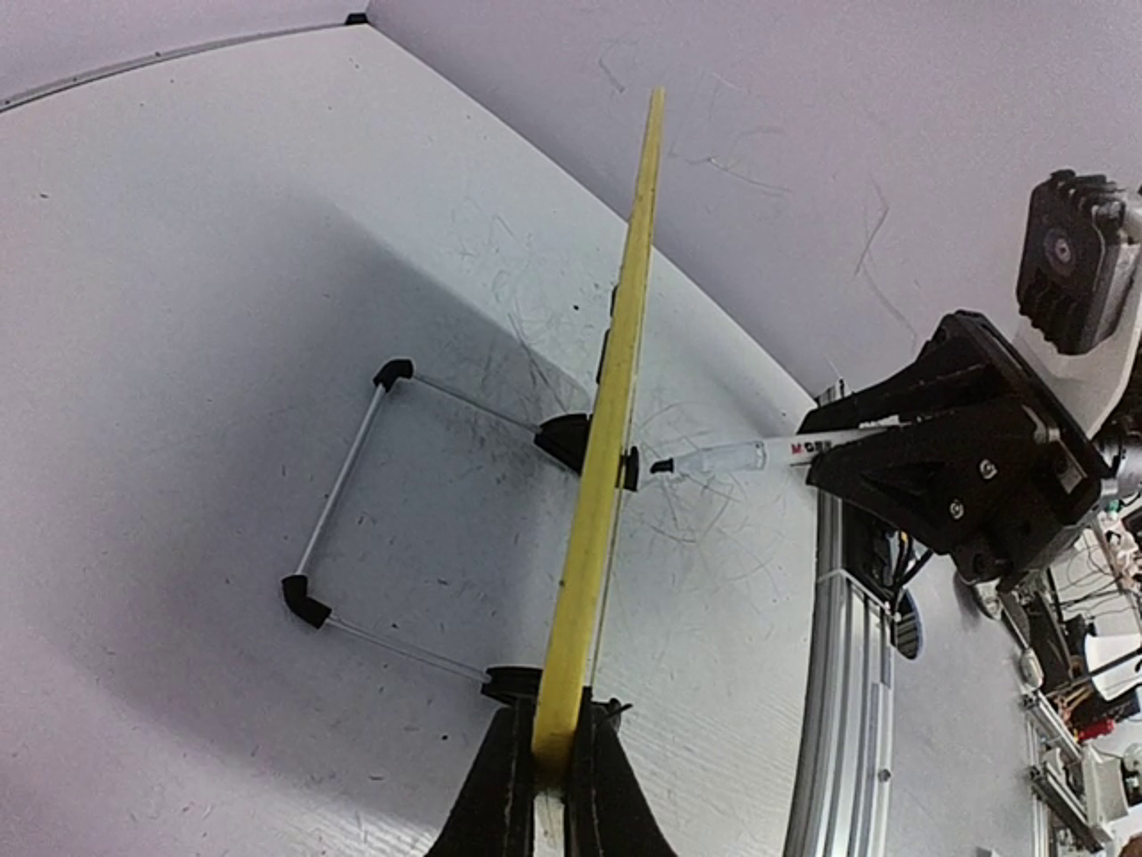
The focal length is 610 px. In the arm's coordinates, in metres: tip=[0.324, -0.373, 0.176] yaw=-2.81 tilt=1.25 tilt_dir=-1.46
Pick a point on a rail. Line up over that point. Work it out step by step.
Rail: pixel (848, 679)
Where the gripper would land: (321, 788)
Gap right in the image ≈ 0.381 m
Gap up in the image ≈ 0.102 m
Image right, in the arm's axes = (cos(yaw), sin(yaw)) = (cos(-2.81), sin(-2.81)) = (-0.946, -0.326)
Image up, in the arm's axes = (-sin(yaw), cos(yaw)) = (0.326, -0.946)
Move = gap right × image right + gap up × image up = 0.381 × (-0.946, -0.326) + 0.102 × (0.326, -0.946) = (-0.327, -0.221) m
Target = tip + move = (0.324, -0.373) + (-0.327, -0.221) = (-0.003, -0.594) m
Distance to move = √((-0.327)² + (-0.221)²) = 0.395 m
Lined up before the move (within 0.02 m)? 0.395 ≥ 0.02, so no
